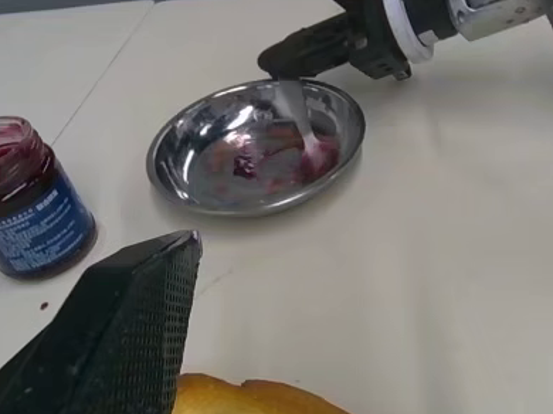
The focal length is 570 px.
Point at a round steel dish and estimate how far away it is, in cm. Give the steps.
Pixel: (254, 143)
Edges: (151, 148), (360, 148)
Apparent size = 360 − 151 = 209 px
Actual size ≈ 13.5 cm
Depth = focal length × actual size ÷ apparent size = 570 × 13.5 ÷ 209 = 36.8 cm
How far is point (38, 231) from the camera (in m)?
0.297
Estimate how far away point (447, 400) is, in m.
0.237
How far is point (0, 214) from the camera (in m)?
0.282
